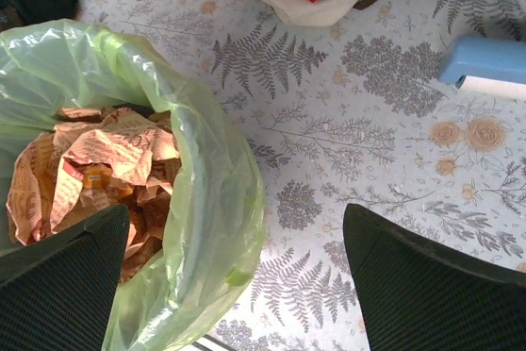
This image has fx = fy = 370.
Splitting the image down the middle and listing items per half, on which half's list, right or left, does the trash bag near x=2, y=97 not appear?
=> Right
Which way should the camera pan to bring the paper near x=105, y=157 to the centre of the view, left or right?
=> Left
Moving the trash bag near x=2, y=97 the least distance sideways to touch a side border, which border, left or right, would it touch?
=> Left
